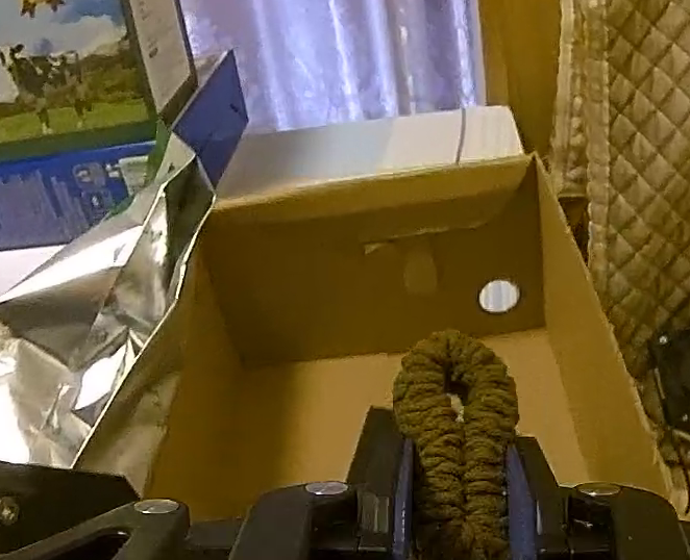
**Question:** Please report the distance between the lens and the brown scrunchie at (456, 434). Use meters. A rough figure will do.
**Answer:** roughly 0.14 meters

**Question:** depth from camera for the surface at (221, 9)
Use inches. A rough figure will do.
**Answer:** roughly 63 inches

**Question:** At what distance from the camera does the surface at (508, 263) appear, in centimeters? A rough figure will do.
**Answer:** roughly 47 centimeters

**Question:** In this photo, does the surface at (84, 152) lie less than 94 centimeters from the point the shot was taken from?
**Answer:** yes

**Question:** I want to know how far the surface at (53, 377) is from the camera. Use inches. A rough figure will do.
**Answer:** roughly 7 inches

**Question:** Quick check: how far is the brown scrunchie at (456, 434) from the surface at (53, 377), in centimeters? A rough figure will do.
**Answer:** roughly 10 centimeters

